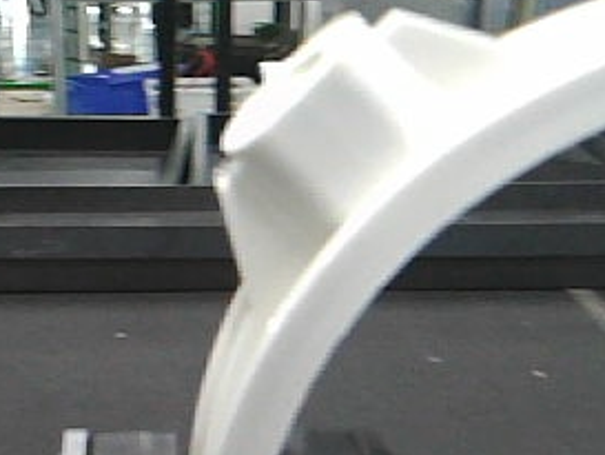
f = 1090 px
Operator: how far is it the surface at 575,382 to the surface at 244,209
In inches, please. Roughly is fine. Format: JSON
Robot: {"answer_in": 36}
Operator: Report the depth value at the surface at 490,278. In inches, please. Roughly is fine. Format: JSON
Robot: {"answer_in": 46}
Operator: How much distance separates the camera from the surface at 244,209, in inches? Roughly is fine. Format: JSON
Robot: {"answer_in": 4}
